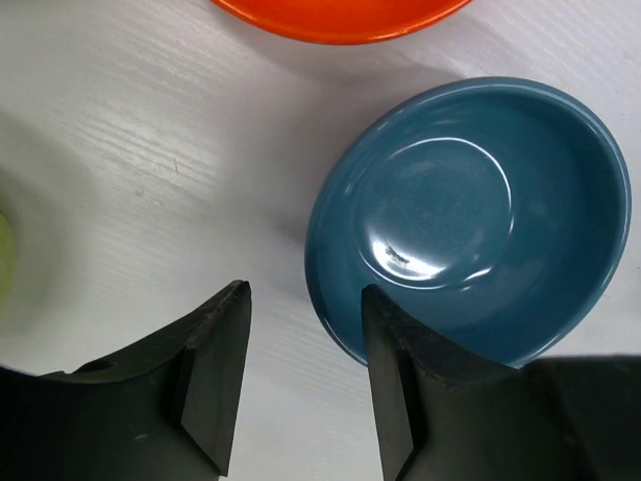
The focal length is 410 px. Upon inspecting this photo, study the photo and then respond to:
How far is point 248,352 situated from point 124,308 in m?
0.061

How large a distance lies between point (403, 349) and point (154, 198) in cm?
12.5

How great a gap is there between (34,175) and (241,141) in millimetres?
82

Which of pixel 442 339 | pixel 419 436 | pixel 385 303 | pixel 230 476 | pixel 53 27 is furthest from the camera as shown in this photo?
pixel 230 476

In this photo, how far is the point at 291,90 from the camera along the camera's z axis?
15.6 cm

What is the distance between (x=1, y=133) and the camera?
0.152 metres

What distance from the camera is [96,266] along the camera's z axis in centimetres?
17.7

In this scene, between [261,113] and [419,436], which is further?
[261,113]

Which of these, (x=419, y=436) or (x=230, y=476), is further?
(x=230, y=476)

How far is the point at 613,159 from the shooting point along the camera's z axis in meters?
0.142

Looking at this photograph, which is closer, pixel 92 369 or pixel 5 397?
pixel 5 397

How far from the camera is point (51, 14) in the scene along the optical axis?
5.49 inches

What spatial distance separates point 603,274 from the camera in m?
0.159

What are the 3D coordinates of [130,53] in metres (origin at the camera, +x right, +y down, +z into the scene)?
(-0.068, -0.067, 0.146)

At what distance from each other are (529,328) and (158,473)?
0.158m

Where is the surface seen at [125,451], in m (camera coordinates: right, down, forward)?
(-0.029, 0.031, 0.060)

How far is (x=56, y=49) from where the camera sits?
144mm

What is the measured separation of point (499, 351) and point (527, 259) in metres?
0.042

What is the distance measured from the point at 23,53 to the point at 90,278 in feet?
0.292

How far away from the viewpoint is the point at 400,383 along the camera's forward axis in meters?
0.080

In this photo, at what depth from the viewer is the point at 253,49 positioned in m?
0.149

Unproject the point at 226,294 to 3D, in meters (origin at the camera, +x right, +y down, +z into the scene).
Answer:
(-0.030, 0.017, 0.130)

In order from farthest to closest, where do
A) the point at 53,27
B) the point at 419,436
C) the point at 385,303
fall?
1. the point at 53,27
2. the point at 385,303
3. the point at 419,436
